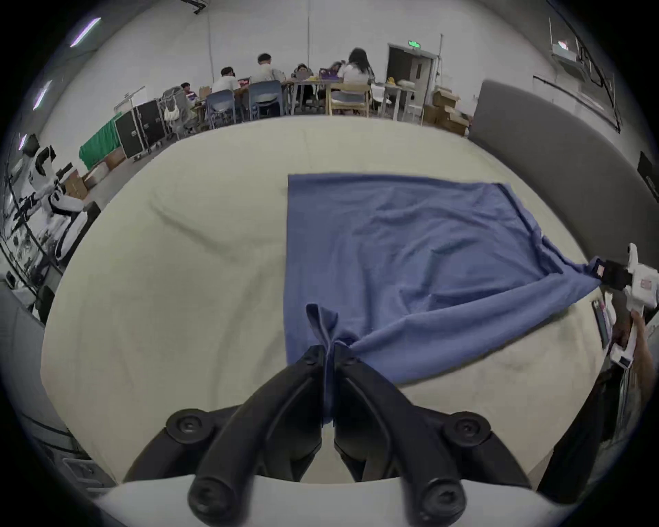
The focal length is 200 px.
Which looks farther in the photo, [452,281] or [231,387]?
[452,281]

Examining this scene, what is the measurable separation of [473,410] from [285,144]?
0.756m

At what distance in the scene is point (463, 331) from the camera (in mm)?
152

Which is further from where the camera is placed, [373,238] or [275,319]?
[373,238]

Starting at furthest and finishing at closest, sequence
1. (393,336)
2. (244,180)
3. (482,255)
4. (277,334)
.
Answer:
(244,180) > (482,255) > (277,334) > (393,336)

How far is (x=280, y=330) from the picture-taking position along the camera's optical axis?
0.202m

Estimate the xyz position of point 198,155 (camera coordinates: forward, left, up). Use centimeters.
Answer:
(56.2, 50.3, 41.8)

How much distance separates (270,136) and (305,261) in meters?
0.657

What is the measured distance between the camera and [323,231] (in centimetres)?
28.9

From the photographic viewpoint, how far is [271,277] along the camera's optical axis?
0.242 m

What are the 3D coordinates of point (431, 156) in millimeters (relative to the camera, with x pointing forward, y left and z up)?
(551, -353, 373)

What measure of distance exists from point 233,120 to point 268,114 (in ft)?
2.035

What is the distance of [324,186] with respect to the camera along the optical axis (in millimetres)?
364

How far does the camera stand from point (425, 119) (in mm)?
4305

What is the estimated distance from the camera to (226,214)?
32.3cm

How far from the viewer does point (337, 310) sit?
0.210 m

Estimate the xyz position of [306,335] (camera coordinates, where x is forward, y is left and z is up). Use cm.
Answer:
(18.8, 2.4, -7.2)

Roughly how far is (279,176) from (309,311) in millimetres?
333

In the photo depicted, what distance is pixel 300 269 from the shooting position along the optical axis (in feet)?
0.811

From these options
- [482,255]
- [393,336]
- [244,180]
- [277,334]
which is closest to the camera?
[393,336]

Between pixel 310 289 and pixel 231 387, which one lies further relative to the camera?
pixel 310 289

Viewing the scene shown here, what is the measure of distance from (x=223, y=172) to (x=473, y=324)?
0.595 meters

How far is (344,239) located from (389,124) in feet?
3.177
